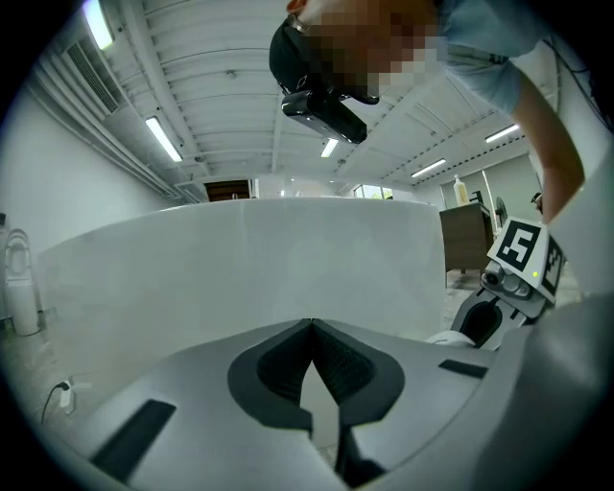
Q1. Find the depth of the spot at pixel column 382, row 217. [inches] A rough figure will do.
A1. about 9 inches

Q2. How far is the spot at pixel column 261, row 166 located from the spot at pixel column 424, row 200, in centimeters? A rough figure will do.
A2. about 574 centimeters

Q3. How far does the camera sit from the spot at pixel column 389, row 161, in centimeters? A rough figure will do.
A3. about 346 centimeters

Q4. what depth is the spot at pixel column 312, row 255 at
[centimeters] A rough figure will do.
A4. about 21 centimeters

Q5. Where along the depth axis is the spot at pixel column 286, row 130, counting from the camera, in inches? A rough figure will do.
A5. about 92 inches

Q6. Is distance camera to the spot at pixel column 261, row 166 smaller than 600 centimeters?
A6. yep

